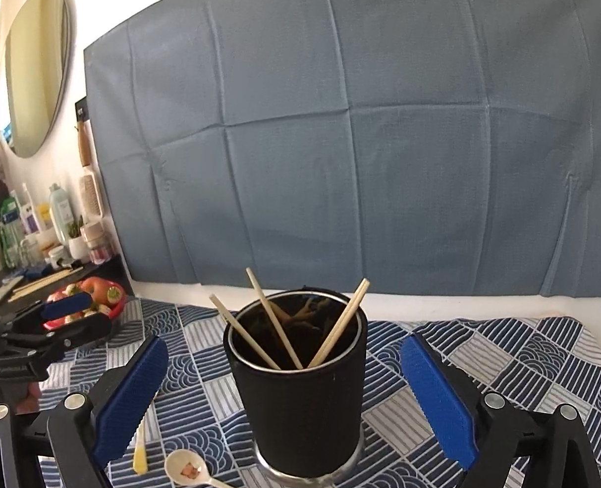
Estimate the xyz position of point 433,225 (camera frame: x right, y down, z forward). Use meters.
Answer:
(0.204, -0.029, 0.436)

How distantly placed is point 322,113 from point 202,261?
371 mm

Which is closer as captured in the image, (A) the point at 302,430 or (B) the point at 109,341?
(A) the point at 302,430

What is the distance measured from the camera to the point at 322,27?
1.212 ft

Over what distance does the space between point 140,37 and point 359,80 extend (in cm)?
44.0

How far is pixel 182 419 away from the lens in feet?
0.999

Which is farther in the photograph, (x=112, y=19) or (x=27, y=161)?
(x=27, y=161)

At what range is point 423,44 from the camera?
339 millimetres

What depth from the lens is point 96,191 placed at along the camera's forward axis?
1.975 ft

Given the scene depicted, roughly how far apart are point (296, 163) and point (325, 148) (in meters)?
0.052

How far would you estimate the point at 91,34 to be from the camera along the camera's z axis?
1.527 feet

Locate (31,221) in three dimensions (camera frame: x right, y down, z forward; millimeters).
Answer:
(-851, -81, 687)

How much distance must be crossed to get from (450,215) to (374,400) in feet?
0.932

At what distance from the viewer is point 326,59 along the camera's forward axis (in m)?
0.389

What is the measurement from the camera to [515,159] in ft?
1.169

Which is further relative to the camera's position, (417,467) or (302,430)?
(417,467)

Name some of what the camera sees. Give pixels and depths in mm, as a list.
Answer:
- grey cloth (356, 123): 414 mm
- yellow handle (139, 450): 249 mm
- black cup (299, 400): 178 mm

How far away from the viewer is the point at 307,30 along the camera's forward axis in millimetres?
378
